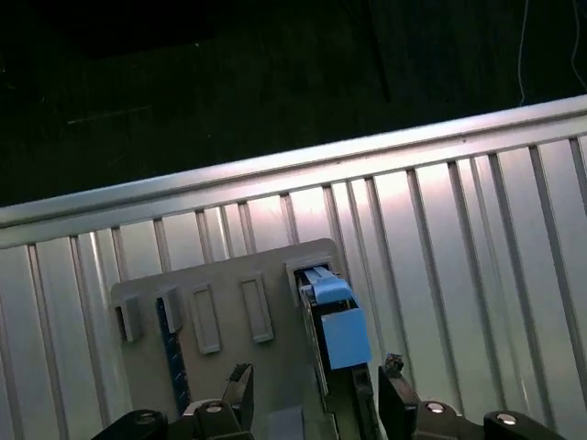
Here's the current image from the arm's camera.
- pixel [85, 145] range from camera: 1.147 meters
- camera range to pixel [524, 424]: 0.096 meters
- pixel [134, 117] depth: 1.151 meters
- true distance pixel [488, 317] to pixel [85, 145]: 1.216 meters
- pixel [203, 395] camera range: 0.316 meters
